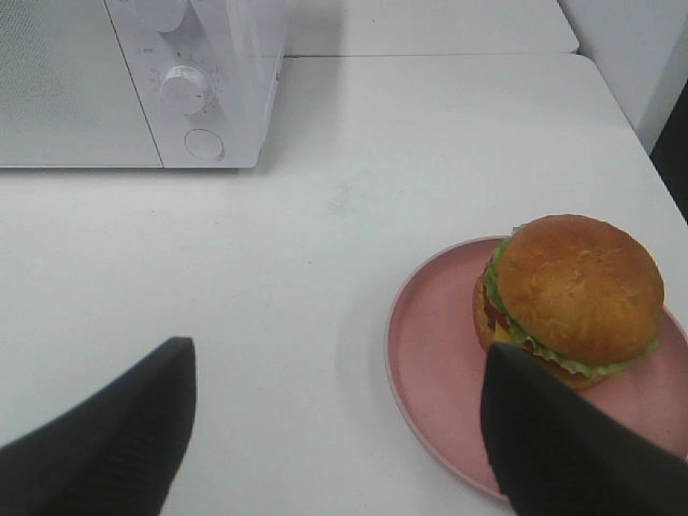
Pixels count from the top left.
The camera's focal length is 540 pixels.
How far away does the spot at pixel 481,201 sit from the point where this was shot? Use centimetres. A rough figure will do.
Looks like 51 cm.
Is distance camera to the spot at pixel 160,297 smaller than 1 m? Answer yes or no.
Yes
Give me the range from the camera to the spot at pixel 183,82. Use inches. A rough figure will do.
That's 18 in.
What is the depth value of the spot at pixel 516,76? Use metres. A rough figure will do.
0.65 m, roughly.
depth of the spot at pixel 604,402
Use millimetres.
I'd say 367 mm.
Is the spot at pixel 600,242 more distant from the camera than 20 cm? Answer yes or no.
Yes
